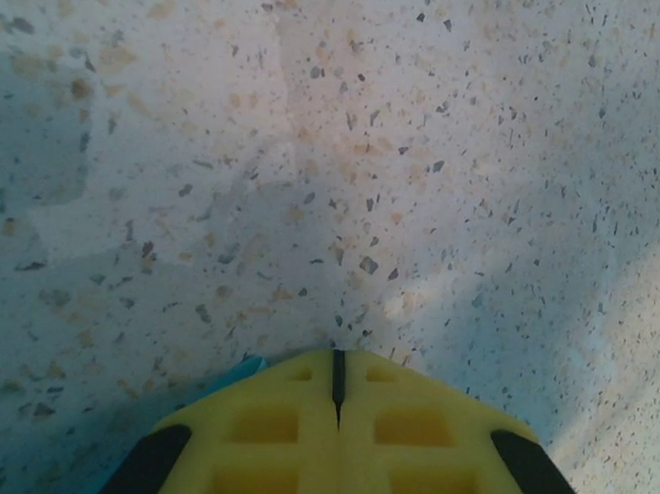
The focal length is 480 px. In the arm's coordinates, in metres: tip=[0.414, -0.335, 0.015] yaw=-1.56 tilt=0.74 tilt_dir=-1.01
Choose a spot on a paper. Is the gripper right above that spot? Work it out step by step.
Paper: pixel (234, 375)
Where the gripper would land: (329, 369)
Gap right in the picture ≈ -0.021 m
Gap up in the picture ≈ 0.005 m
Picture right, in the arm's axes = (cos(yaw), sin(yaw)) = (cos(-1.56), sin(-1.56)) = (0.011, -1.000)
Picture up, in the arm's axes = (-sin(yaw), cos(yaw)) = (1.000, 0.011)
Move = gap right × picture right + gap up × picture up = -0.021 × (0.011, -1.000) + 0.005 × (1.000, 0.011) = (0.005, 0.021) m
Goal = tip + move = (0.414, -0.335) + (0.005, 0.021) = (0.419, -0.314) m
Length of the move = √(0.005² + 0.021²) = 0.022 m
Lined up (within 0.02 m)? 0.022 ≥ 0.02, so no
